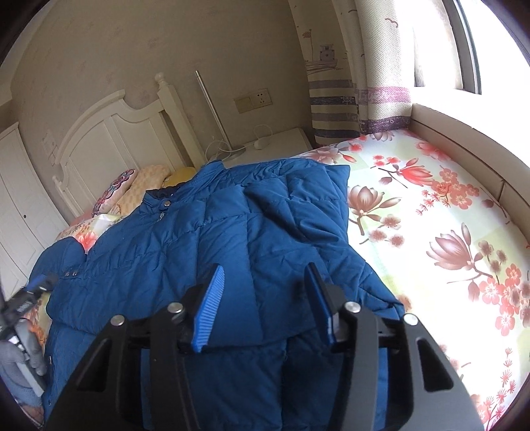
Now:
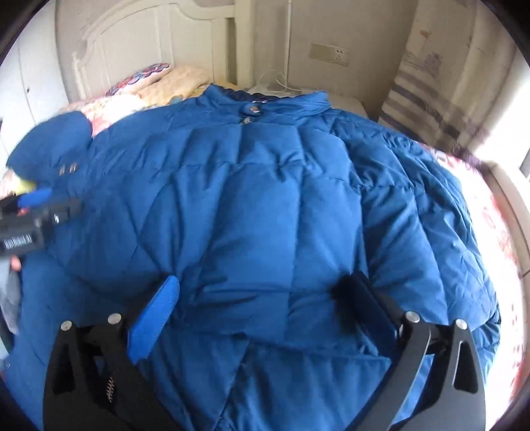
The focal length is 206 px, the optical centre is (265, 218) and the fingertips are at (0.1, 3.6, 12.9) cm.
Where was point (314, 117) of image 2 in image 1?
[202, 191]
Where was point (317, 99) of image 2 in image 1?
[206, 171]
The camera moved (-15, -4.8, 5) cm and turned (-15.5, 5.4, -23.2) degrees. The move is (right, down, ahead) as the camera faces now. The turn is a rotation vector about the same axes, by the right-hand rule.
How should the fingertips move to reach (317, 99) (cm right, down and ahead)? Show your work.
Same point in image 1: (206, 171)
Lens distortion: too large to triangulate
Depth ≈ 25.0 cm
Right of the camera ≈ 7.3 cm
Down from the camera ≈ -17.0 cm
Offset = (right, down, depth) - fingertips = (7.3, -17.0, 25.0) - (0.1, 3.6, 12.9) = (7.2, -20.6, 12.1) cm
Between the fingers? no
